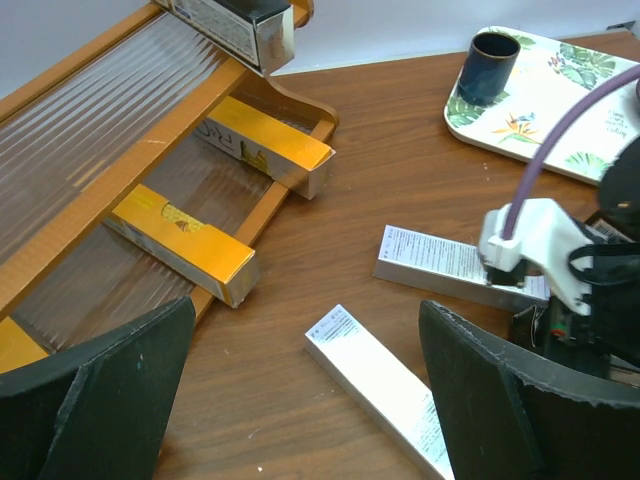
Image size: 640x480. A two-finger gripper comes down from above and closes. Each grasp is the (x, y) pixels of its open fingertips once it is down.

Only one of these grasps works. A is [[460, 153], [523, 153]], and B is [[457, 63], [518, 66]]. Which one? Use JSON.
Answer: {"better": "B", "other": "slips"}

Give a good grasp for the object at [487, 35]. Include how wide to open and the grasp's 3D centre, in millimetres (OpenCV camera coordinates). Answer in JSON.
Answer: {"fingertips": [[457, 62], [515, 77]], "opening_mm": 81, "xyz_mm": [221, -239, 533]}

